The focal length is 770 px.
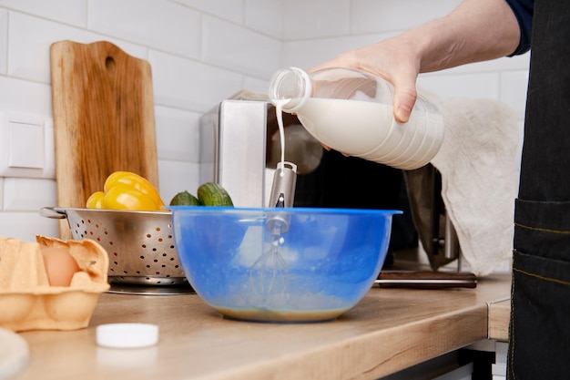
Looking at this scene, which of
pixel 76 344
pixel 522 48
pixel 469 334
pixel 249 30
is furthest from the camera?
pixel 249 30

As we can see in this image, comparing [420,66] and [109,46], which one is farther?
[109,46]

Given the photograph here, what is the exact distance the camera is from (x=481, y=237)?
1.31 m

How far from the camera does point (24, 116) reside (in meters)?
1.19

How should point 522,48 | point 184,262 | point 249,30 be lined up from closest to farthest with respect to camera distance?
point 184,262, point 522,48, point 249,30

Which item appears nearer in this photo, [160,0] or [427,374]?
[427,374]

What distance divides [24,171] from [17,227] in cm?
9

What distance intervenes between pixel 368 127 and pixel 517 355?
29 centimetres

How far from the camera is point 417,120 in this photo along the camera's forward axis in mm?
916

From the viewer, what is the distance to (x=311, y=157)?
1.47m

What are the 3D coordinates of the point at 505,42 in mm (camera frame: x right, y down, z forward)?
(324, -216, 1123)

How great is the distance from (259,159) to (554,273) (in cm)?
64

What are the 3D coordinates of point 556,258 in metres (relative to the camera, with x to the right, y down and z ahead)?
(0.26, 0.06, 0.72)

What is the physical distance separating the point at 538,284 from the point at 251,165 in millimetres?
619

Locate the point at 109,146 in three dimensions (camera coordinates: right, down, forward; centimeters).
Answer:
(-29, -7, 129)

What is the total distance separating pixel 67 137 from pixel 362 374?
2.41ft

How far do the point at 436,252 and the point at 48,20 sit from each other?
0.79 m

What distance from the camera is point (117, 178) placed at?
3.44 feet

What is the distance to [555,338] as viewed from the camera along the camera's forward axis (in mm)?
734

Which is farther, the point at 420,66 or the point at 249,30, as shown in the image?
the point at 249,30

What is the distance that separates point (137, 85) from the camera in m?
1.37

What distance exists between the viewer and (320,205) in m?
1.52

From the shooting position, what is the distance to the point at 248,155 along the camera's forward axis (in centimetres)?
128
